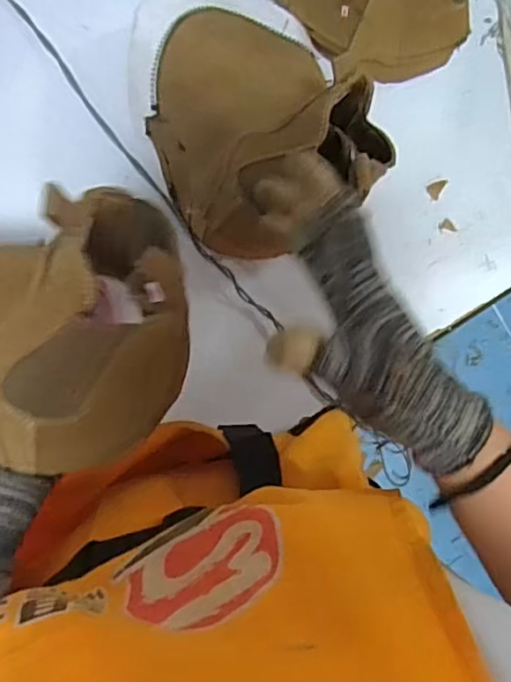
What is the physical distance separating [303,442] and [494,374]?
107.8 cm

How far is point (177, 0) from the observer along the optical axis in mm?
561

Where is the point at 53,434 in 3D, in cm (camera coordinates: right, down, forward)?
(-11.1, 5.3, 34.7)

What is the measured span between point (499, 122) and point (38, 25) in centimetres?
45.3

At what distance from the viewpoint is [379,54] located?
57.1 centimetres

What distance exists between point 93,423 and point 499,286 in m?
0.444

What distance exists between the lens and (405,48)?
569 mm

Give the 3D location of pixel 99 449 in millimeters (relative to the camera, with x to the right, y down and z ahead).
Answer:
(-93, 67, 375)

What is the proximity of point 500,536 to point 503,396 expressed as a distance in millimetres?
1165

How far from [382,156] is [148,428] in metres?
0.251

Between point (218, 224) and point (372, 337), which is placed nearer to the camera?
point (372, 337)

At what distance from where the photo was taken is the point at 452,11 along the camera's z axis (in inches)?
21.20

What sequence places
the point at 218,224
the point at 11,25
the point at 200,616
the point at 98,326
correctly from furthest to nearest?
the point at 11,25 → the point at 218,224 → the point at 98,326 → the point at 200,616

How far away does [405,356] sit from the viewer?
0.309 meters

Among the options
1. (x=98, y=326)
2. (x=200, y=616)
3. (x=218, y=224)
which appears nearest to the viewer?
(x=200, y=616)

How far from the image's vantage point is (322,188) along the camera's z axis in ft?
1.079

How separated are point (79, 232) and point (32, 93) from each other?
0.365 m

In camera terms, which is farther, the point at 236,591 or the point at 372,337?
the point at 372,337

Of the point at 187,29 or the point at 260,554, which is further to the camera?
the point at 187,29

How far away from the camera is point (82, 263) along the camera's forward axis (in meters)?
0.307

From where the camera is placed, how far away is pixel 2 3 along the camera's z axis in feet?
1.985

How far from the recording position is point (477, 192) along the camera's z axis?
2.061 ft

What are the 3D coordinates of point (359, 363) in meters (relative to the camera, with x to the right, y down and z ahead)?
(0.052, 0.012, 0.307)
